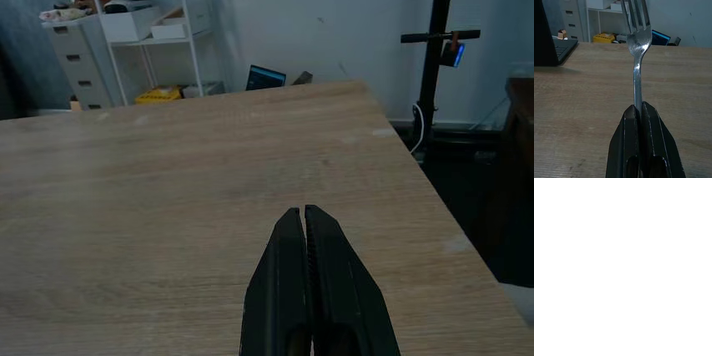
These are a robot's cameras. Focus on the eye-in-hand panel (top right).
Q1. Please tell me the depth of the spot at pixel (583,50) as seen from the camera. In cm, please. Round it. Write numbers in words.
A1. Fifty-one centimetres.

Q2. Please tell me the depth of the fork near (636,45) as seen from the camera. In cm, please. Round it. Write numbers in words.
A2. Thirteen centimetres.

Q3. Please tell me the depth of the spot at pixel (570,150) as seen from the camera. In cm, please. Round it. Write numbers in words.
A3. Twenty-two centimetres.

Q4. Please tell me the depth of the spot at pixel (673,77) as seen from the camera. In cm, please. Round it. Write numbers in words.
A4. Thirty-seven centimetres.

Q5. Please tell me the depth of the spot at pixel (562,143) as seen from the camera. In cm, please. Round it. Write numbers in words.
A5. Twenty-three centimetres.

